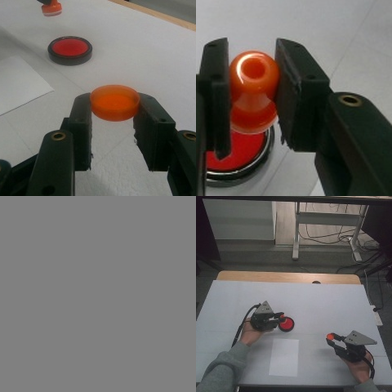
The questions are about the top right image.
(1) Tell me how far it is between the orange stamp at column 253, row 88 and the point at column 386, row 109.
Solution: 158 millimetres.
(2) depth of the orange stamp at column 253, row 88
Solution: 95 millimetres.
(3) What's the distance from my viewpoint to the point at column 386, row 109?
Solution: 228 millimetres.
(4) which one closer to camera, the point at column 254, row 1 or the point at column 332, row 139?
Solution: The point at column 332, row 139.
(5) Estimate depth: the point at column 242, row 151.
Solution: 160 millimetres.
(6) Need depth of the point at column 234, row 162 from the camera.
Solution: 154 millimetres.
